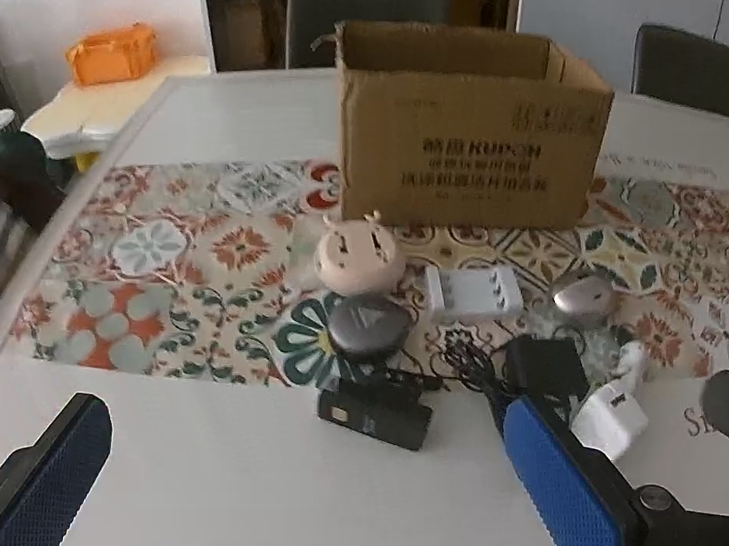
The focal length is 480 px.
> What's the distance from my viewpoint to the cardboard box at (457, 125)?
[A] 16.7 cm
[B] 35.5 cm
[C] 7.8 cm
[B] 35.5 cm
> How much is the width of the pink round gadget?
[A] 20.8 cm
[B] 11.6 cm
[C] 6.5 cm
[C] 6.5 cm
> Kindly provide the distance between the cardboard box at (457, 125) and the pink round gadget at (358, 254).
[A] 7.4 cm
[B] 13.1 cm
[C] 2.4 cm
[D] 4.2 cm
[B] 13.1 cm
